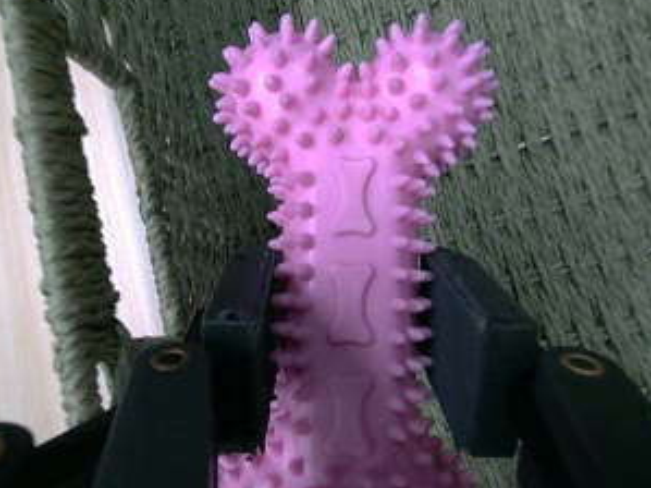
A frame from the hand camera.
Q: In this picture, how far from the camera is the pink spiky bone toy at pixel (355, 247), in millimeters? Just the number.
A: 77
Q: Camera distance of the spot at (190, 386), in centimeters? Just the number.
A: 6
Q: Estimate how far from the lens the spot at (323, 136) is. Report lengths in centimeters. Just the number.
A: 8
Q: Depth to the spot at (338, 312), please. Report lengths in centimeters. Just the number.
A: 8
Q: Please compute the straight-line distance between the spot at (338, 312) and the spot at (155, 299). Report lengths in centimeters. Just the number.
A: 16
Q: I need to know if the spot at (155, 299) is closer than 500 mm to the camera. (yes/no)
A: Yes
